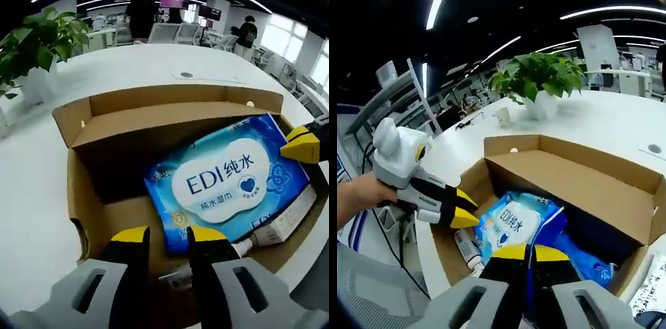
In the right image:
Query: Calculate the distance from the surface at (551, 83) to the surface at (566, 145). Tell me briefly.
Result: I get 0.287 metres.
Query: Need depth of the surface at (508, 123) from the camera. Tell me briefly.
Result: It's roughly 0.686 metres from the lens.
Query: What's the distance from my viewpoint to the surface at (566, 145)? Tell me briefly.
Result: Estimated at 0.290 metres.
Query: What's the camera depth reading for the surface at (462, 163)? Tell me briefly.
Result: 0.559 metres.
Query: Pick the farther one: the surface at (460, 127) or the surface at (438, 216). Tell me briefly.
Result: Looks like the surface at (460, 127).
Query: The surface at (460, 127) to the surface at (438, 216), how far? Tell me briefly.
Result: My estimate is 1.074 metres.
